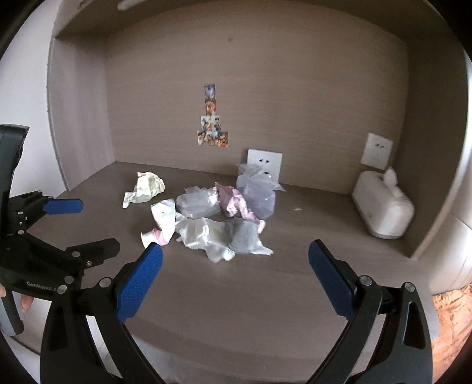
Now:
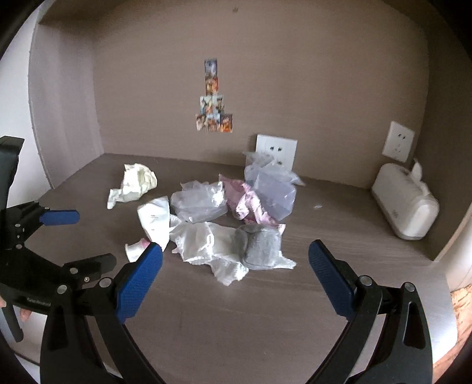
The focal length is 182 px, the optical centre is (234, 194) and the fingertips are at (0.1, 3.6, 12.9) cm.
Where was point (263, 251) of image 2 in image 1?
[244, 238]
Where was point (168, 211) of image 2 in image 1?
[174, 210]
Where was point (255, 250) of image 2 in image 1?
[238, 236]
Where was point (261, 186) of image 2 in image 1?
[249, 192]
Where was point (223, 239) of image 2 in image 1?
[216, 231]
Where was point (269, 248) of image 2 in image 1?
[249, 236]
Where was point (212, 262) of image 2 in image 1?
[207, 247]
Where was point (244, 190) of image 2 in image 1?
[233, 193]
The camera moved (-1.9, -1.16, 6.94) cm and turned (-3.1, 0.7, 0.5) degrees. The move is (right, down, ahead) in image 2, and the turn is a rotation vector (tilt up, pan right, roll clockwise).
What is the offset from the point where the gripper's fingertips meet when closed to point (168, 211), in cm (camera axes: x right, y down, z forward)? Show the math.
Same point in image 1: (174, 210)
Lens distortion: too large to triangulate
Estimated depth ~ 23.9 cm
Right of the camera ~ -9.3 cm
Down from the camera ~ 2.5 cm
From the fingertips = (right, down, depth) - fingertips = (-9.3, 2.5, 23.9) - (0.1, 3.6, 12.9) = (-9.4, -1.1, 11.0) cm
Is that point where the fingertips would close? no
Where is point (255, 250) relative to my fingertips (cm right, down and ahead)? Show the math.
Same point in image 1: (238, 236)
Lens distortion: small
Without the rotation = (238, 236) rotated by (3.1, -0.7, -0.5) degrees = (236, 226)
Disparity in y = 226 - 250 = -24 px
Pixels from centre = 226 - 194 = 32 px
Depth = (focal length * move down - pixels from centre * move ahead) / disparity = (182 * (-1.16) - 32 * 6.94) / (-24) = (-211.12 - 222.08) / (-24) = -433.2 / (-24) = 18.1 cm
Right of the camera ~ 2.1 cm
Down from the camera ~ 5.8 cm
From the fingertips = (right, down, depth) - fingertips = (2.1, 5.8, 18.1) - (0.1, 3.6, 12.9) = (2.0, 2.2, 5.2) cm
Is that point where the fingertips would close? no
